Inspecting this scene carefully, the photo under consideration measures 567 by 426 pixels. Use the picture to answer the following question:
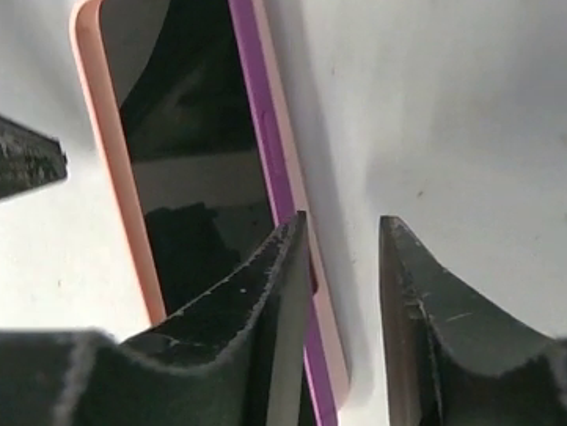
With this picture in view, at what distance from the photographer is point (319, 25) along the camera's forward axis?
171 millimetres

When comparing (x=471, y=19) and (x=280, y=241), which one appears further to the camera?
(x=471, y=19)

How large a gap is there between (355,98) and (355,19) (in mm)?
22

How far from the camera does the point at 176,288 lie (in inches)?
8.60

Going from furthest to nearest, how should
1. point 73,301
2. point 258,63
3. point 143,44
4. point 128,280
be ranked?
point 73,301 → point 128,280 → point 143,44 → point 258,63

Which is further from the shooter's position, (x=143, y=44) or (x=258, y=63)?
(x=143, y=44)

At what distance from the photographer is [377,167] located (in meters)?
0.173

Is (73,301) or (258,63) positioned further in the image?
(73,301)

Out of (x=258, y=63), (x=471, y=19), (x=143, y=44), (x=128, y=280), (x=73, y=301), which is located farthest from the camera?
(x=73, y=301)

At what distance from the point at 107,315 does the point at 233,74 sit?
13.0cm

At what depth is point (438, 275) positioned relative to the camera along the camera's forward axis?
0.104 m

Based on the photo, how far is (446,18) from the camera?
0.150 metres

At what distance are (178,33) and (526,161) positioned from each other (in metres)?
0.109

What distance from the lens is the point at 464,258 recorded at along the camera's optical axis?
165 millimetres

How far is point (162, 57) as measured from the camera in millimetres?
193

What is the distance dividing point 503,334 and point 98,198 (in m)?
0.197

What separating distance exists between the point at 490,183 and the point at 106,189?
0.149m

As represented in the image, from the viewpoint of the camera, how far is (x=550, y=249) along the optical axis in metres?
0.150

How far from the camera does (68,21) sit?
0.231 metres

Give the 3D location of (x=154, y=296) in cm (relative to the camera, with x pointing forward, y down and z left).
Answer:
(22.7, 2.9, 4.5)

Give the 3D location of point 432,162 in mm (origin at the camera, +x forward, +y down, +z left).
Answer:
(163, -14, -40)

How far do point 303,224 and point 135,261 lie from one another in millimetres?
106

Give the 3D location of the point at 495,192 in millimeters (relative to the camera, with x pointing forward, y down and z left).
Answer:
(155, -5, -55)
